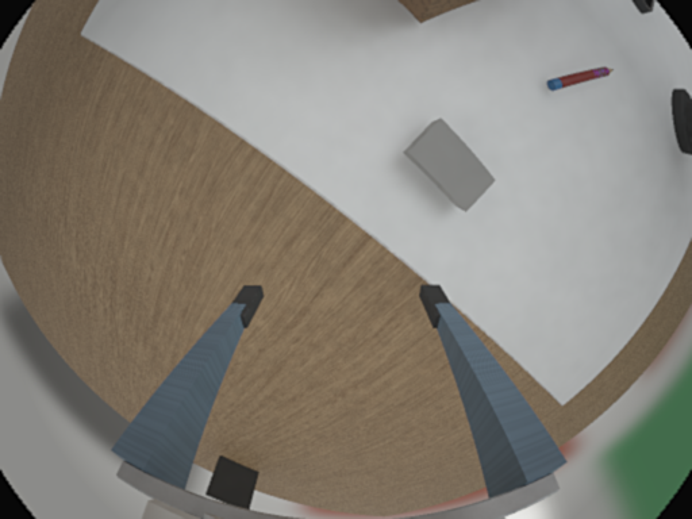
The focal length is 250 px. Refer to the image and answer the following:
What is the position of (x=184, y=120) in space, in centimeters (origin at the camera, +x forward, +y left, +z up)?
(72.2, 61.9, 53.1)

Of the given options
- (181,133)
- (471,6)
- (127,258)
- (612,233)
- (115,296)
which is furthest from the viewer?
(115,296)

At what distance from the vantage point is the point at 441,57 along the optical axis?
109 millimetres

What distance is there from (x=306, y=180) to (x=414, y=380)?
1.293 m

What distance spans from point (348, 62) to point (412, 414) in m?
1.664

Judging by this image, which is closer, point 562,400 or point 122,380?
point 562,400

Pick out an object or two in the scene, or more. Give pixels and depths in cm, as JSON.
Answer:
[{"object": "block", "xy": [450, 164], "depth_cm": 12.1}]

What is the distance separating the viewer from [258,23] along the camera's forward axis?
0.337 feet

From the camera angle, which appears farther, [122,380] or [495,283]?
[122,380]

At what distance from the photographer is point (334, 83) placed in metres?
0.121

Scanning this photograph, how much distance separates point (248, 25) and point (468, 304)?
0.254m

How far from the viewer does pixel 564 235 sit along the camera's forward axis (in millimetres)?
148

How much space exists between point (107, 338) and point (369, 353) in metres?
2.049

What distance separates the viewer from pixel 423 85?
0.118 m

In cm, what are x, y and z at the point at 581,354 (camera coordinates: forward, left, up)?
(20.2, -29.9, -12.1)

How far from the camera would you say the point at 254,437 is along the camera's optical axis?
1.587m

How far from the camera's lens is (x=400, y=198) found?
5.79 inches

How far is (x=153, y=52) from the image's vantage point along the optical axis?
10.4 cm
